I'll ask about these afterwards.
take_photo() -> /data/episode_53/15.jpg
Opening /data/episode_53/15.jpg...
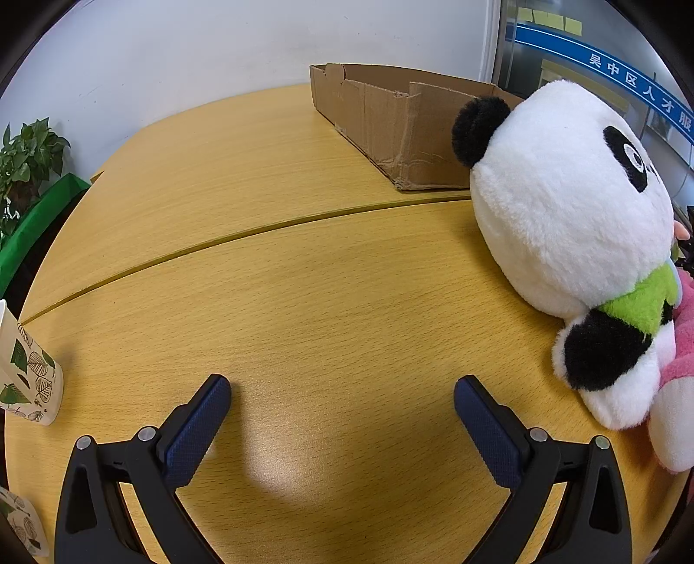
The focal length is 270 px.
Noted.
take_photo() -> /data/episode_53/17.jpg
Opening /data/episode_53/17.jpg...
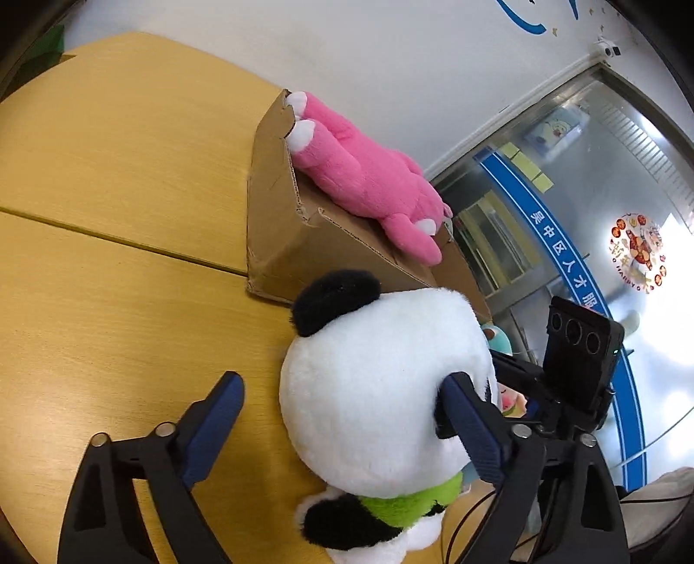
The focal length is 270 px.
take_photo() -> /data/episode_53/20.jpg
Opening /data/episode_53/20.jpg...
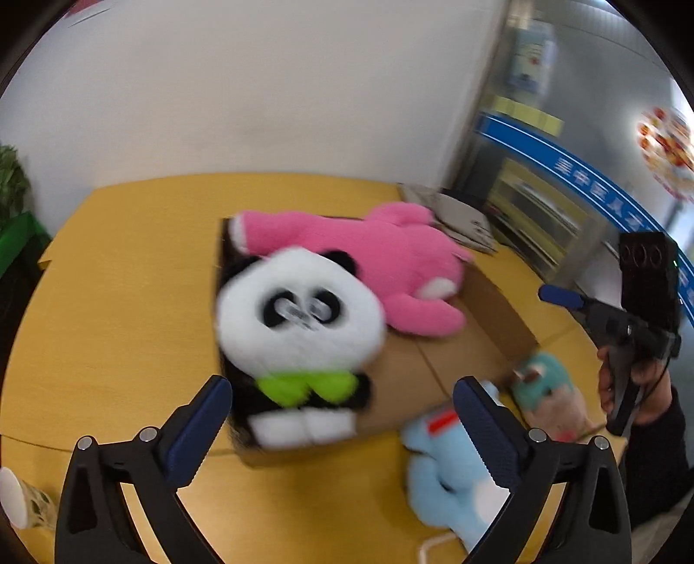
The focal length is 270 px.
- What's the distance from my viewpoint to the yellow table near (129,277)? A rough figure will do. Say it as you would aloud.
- Thirty-five centimetres
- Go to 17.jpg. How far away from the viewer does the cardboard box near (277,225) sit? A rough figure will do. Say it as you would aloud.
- Eighteen centimetres
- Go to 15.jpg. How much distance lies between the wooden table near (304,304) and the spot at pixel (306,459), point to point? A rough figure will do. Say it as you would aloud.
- Seven centimetres
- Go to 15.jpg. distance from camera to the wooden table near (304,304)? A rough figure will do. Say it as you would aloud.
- Thirteen centimetres
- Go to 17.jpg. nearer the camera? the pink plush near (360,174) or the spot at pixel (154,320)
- The spot at pixel (154,320)
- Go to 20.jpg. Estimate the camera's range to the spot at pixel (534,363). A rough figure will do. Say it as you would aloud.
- Thirty-three centimetres
